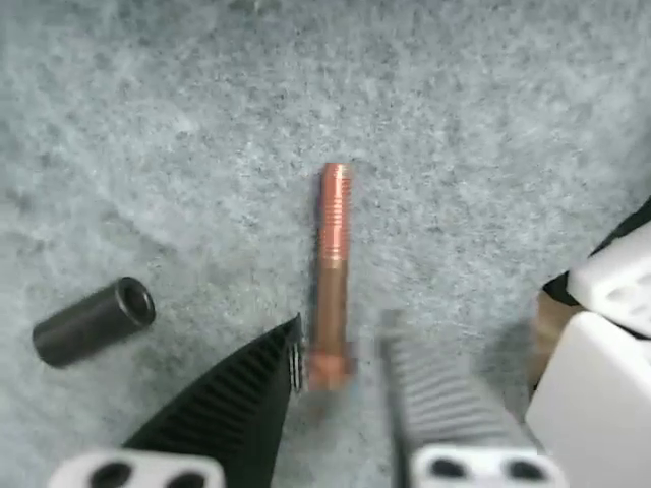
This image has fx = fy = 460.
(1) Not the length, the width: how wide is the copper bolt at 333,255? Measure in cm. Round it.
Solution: approximately 1 centimetre
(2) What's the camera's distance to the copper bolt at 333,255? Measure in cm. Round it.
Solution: approximately 15 centimetres
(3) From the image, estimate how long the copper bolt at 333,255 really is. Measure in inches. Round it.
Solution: approximately 3 inches
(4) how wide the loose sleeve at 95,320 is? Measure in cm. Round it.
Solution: approximately 2 centimetres
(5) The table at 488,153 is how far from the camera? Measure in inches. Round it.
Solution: approximately 5 inches
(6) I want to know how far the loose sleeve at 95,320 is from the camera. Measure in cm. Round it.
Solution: approximately 15 centimetres
